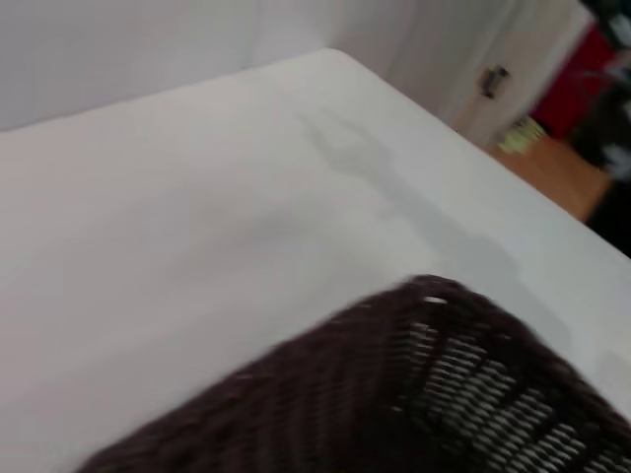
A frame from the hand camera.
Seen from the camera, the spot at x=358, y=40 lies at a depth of 25 inches.
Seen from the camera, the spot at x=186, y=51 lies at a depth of 17 inches.
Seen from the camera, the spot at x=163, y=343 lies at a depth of 12 inches.
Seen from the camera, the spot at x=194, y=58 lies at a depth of 18 inches.
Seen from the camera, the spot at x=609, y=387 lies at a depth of 15 inches.
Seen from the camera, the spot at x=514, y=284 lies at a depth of 16 inches.
